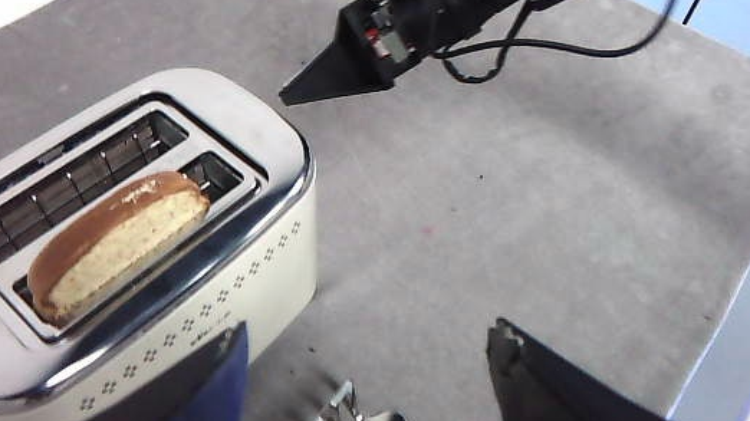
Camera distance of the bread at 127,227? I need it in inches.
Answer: 13.2
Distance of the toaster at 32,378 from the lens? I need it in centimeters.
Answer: 33.5
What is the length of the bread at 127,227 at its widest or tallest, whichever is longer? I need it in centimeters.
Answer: 9.7
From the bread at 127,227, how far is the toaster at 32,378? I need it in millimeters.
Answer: 90
